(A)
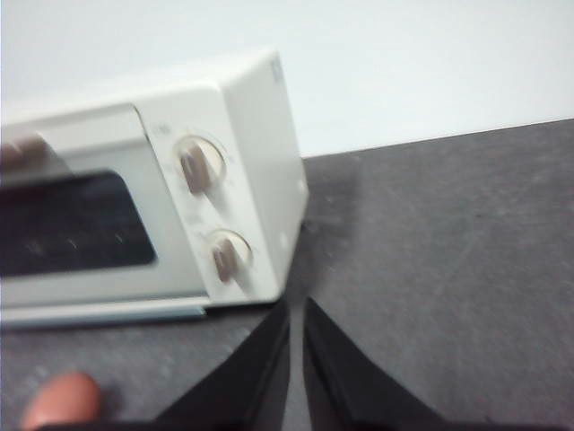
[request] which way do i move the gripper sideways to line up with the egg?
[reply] Left.
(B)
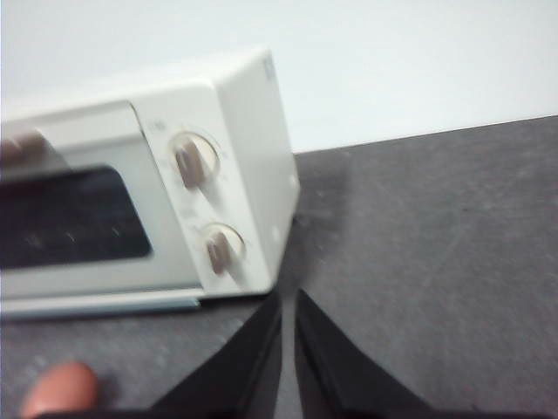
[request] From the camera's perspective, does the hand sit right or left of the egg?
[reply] Right.
